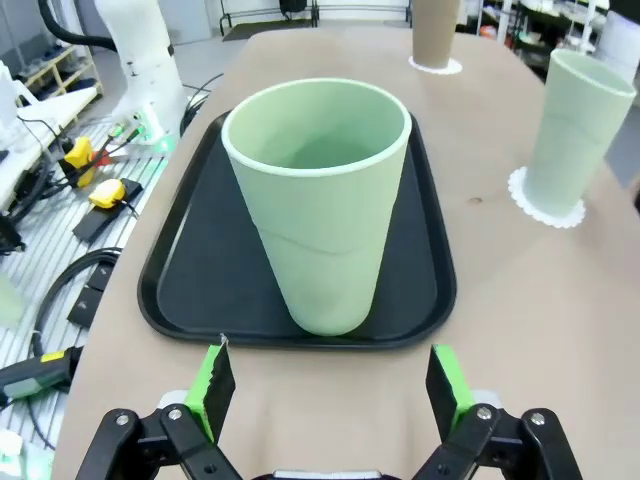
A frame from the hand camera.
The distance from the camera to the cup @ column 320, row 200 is 14.2 centimeters.
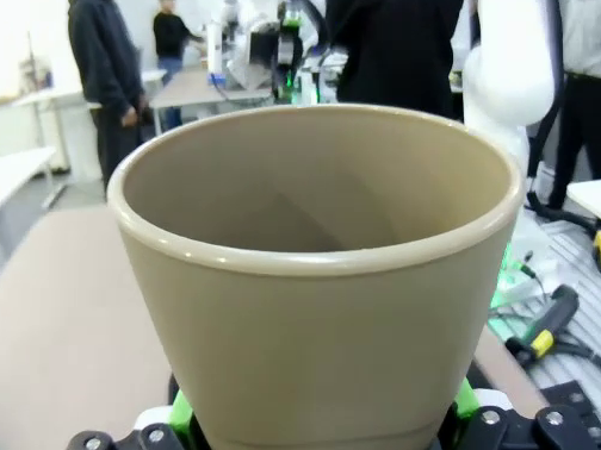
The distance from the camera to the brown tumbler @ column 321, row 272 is 5.4 centimeters.
